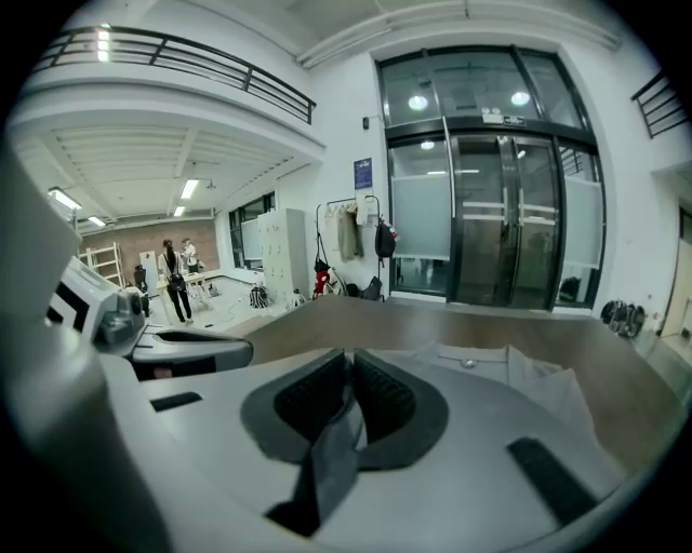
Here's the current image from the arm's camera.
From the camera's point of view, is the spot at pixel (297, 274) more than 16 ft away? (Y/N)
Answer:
N
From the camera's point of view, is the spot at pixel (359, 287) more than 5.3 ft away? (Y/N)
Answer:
Y
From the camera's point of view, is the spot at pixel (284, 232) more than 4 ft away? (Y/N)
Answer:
Y
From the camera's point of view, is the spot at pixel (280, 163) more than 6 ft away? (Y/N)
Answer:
Y
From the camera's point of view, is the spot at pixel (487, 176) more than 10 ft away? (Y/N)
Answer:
N
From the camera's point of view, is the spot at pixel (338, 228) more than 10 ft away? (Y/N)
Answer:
N
